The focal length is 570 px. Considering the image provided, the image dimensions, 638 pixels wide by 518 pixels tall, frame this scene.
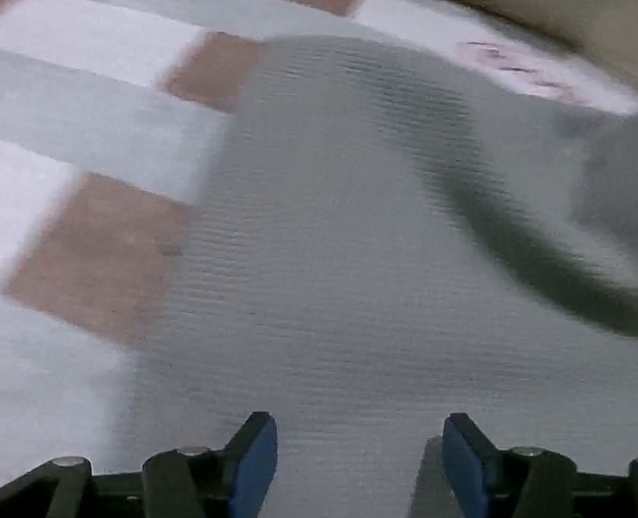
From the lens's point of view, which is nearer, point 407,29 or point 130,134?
point 130,134

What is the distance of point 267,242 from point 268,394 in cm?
5.3

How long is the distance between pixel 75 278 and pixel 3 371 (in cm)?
4.4

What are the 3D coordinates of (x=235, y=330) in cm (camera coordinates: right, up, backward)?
(-2.7, -2.2, -17.7)

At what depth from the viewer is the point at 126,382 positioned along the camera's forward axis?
0.563 feet

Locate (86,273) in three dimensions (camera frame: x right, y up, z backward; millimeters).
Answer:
(-85, -4, -194)

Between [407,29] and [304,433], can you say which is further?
[407,29]

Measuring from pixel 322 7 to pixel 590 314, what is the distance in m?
0.267

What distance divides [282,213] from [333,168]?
0.032 meters

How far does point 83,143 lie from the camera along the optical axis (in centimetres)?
23.5

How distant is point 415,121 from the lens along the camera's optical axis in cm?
23.7

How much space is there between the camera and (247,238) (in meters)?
0.194

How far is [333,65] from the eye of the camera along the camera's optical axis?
246mm

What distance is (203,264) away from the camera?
0.611 feet

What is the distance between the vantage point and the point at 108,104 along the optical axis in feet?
0.833

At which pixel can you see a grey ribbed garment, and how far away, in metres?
(347, 249), 0.200 metres

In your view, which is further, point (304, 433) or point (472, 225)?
point (472, 225)

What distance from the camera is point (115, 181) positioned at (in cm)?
22.4
